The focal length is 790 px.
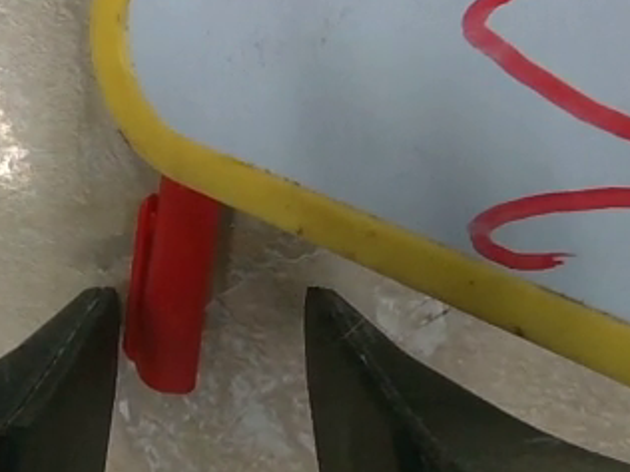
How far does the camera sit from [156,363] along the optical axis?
0.143 m

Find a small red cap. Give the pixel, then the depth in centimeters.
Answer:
(168,287), 13.9 centimeters

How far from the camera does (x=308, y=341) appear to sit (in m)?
0.153

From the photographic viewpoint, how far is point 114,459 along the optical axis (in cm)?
16.2

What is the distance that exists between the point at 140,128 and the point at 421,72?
0.038 m

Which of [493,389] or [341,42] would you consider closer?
[341,42]

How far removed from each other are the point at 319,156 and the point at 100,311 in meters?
0.061

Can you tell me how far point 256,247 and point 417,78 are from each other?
0.070 metres

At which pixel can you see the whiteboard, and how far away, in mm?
(331,38), 89 mm

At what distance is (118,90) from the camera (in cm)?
10.3

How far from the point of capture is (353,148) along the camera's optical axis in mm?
90

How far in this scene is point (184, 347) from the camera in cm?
14.4

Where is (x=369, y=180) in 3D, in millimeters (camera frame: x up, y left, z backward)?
(6, -6, -90)

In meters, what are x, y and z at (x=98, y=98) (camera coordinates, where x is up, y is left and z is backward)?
(0.024, 0.038, -0.134)

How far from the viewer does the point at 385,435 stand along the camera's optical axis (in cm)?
8.8

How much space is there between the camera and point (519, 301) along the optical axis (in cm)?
8.5

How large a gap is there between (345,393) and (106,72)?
5.5 centimetres

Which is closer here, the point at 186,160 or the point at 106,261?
the point at 186,160

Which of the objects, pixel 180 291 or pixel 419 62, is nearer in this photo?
pixel 419 62
